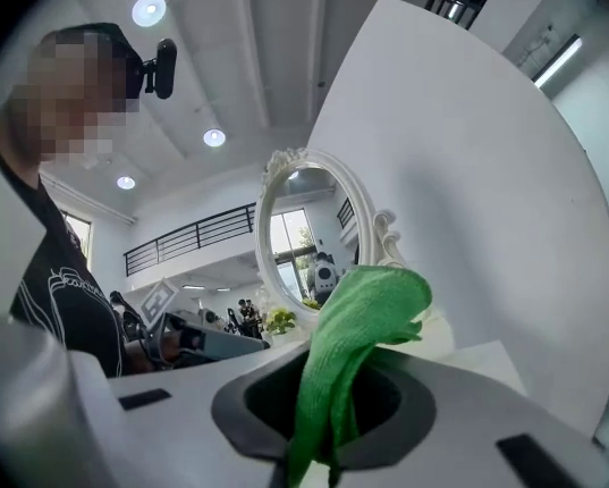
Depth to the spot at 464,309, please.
Approximately 26.7 cm
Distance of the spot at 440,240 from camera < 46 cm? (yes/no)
Yes
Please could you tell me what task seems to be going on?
Possibly wiping the mirror with a cloth
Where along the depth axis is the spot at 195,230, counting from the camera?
Approximately 434.0 cm
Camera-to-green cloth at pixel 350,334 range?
Approximately 6.9 cm
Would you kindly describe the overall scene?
A gripper holds a green cloth in front of an ornate white oval mirror, with a plain white panel to the right. On the left, a person in a dark cap and a black top stands holding a device. The room is bright and high-ceilinged, with round ceiling lights and a black-railed balcony in the background.
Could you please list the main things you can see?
Green cloth, gripper, oval mirror, person, plant, railing, ceiling lights
